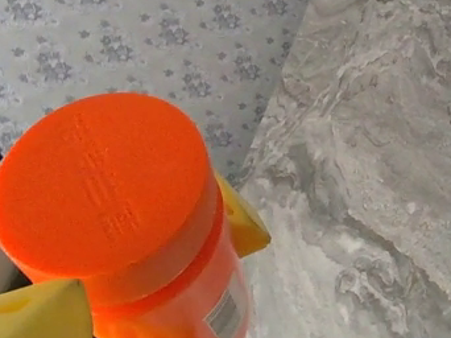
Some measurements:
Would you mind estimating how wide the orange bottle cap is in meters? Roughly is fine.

0.05m

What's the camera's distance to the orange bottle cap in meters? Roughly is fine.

0.12m

